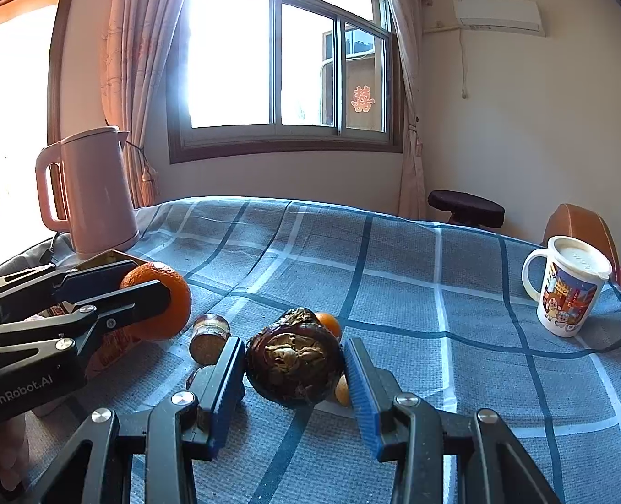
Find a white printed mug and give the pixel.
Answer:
(569, 291)

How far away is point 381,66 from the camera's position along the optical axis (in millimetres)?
1895

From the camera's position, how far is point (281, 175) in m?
1.514

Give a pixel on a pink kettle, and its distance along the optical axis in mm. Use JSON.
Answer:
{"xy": [90, 190], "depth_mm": 366}

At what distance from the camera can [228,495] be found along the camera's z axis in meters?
0.108

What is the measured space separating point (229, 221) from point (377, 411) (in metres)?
0.417

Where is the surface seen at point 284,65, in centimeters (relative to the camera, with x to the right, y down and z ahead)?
(-13.2, -110.3, 139.1)

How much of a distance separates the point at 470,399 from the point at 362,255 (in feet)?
0.777

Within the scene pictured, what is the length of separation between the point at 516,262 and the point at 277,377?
14.86 inches

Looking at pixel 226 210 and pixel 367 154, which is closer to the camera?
pixel 226 210

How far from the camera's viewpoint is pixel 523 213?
1.779m

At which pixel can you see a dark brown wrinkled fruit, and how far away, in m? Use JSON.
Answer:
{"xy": [294, 364], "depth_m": 0.103}

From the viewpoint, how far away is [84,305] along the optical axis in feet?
0.311

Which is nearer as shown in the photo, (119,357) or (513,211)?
(119,357)

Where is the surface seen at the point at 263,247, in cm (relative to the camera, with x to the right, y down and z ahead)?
(-6.7, -0.7, 39.6)

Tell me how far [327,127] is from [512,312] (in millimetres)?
1703

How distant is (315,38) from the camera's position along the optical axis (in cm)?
145.0

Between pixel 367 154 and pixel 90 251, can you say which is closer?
pixel 90 251

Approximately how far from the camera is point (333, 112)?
1.748m

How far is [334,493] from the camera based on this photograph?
0.373 feet
